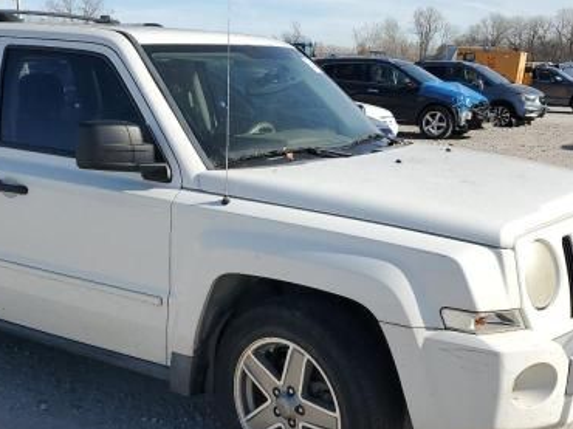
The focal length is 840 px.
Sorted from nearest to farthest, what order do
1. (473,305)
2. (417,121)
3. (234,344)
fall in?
(473,305)
(234,344)
(417,121)

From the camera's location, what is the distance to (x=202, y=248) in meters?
3.50

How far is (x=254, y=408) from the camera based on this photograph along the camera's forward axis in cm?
362

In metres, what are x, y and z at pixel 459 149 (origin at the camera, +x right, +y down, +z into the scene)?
(0.94, -0.35, 4.72)

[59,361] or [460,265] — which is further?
[59,361]

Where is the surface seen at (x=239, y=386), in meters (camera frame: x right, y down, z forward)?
(-0.20, 0.74, 3.59)

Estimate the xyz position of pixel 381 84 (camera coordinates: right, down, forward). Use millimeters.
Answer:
(2165, -2967, 19703)

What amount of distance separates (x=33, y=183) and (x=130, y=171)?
2.21 feet

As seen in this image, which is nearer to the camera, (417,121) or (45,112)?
(45,112)

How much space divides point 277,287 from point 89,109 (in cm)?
128

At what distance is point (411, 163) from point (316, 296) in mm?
978

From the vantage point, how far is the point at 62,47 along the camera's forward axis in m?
4.05

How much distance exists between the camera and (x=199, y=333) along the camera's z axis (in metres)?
3.61

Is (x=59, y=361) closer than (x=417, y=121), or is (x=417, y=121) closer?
(x=59, y=361)

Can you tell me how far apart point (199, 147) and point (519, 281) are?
1.49 metres

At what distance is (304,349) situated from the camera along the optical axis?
3311 millimetres

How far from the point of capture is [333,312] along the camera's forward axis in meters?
3.30

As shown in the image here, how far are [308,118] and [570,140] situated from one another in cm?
1741

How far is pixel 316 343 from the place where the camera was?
325 cm

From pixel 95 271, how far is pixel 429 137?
649 inches

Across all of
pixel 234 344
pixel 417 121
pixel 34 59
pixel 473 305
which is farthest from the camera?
pixel 417 121

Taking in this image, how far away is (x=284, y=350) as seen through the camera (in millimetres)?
3505

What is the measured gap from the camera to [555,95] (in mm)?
32919
